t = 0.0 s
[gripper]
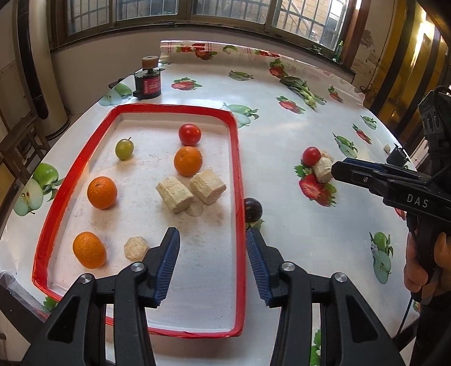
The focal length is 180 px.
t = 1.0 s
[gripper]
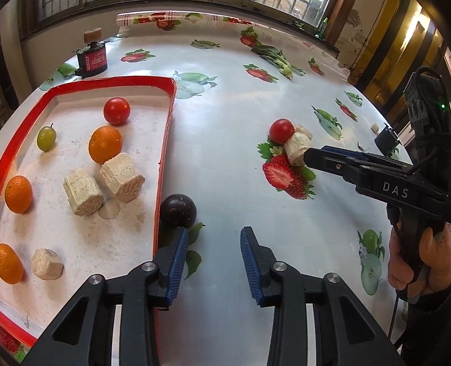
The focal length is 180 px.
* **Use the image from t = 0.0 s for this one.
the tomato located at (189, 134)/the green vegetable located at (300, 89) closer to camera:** tomato
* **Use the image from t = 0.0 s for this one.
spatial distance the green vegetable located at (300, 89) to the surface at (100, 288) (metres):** 0.626
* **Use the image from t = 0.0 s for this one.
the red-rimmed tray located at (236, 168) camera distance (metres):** 0.221
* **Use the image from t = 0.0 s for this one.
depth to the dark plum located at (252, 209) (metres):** 0.189
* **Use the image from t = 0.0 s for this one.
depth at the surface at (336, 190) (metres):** 0.262
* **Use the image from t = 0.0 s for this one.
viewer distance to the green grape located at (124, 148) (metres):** 0.211
